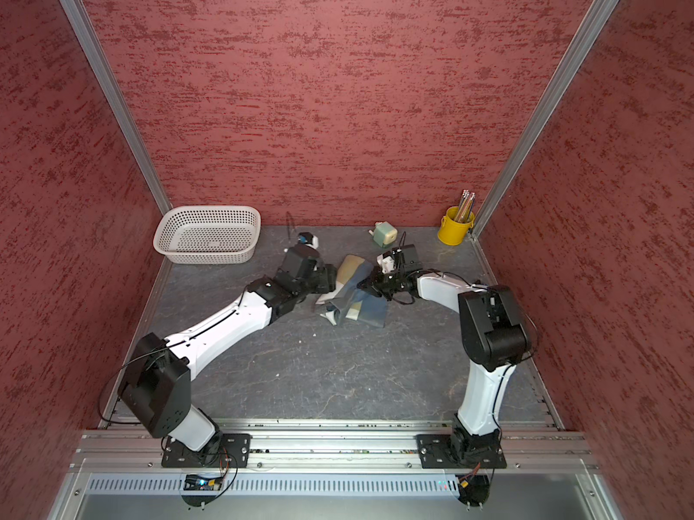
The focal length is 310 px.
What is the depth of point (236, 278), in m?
1.083
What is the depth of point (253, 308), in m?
0.554
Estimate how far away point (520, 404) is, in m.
0.833
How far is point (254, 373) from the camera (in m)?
0.877
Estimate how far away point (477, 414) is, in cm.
61.7
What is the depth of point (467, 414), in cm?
64.8
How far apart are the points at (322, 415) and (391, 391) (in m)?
0.197
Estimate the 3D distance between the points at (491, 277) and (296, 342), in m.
0.767
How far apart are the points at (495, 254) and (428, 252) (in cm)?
24.4
